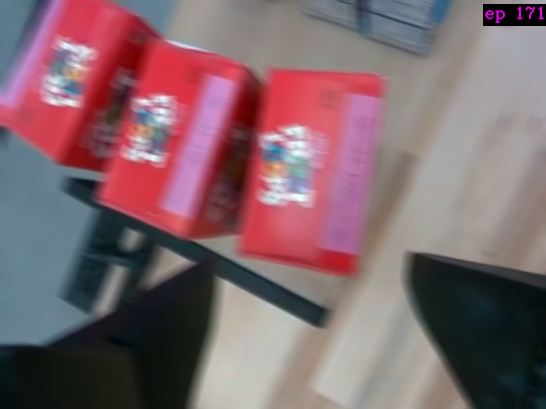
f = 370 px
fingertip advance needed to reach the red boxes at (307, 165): 3.0 centimetres.
